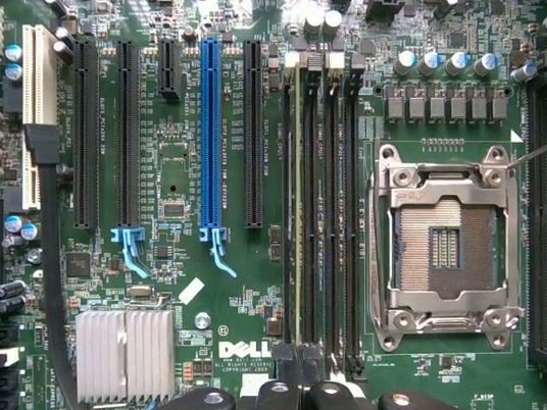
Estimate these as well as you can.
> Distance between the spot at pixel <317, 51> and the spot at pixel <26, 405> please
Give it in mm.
229 millimetres
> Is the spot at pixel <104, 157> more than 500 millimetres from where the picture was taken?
no
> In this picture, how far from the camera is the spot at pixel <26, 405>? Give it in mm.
191 millimetres
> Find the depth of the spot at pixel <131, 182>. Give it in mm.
195 millimetres
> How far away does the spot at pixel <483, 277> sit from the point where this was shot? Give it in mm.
201 millimetres
